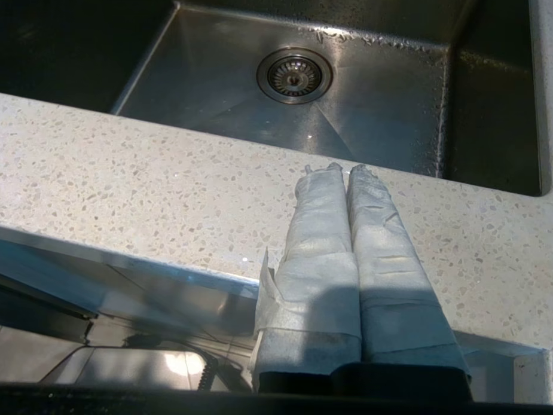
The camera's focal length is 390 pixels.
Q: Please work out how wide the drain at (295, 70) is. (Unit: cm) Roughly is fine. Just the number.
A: 12
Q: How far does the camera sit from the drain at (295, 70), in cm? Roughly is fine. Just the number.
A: 60
